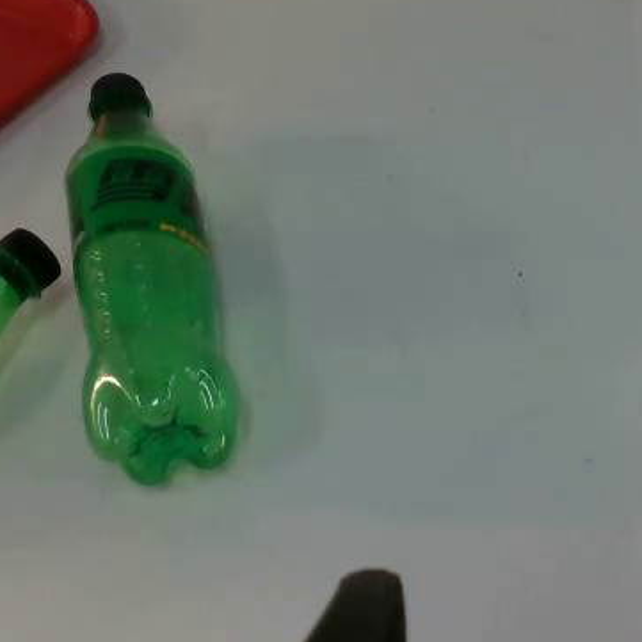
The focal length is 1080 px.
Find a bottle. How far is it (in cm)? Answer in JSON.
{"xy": [159, 388], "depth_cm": 43.6}
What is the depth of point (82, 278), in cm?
46.5
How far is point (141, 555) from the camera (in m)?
0.435
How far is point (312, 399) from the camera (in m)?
0.484
